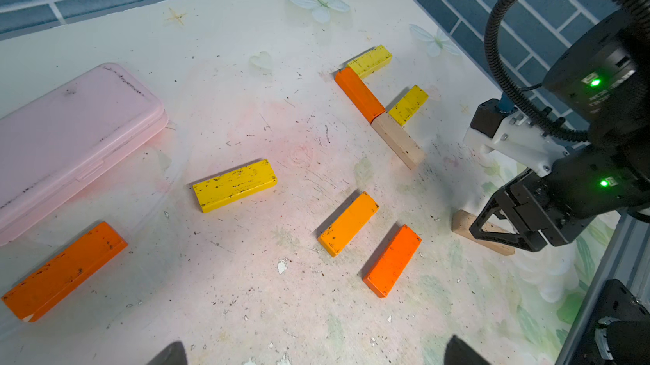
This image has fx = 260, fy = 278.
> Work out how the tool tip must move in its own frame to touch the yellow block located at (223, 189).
left by 10.3 cm, down by 4.1 cm and forward by 20.1 cm
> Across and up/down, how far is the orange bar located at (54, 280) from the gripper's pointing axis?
left by 22.8 cm and down by 7.8 cm
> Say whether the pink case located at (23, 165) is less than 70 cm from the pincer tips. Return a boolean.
true
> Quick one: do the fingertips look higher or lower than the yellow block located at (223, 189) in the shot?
lower
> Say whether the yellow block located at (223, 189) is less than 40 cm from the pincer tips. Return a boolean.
true
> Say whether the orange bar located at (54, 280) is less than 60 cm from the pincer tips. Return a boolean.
true
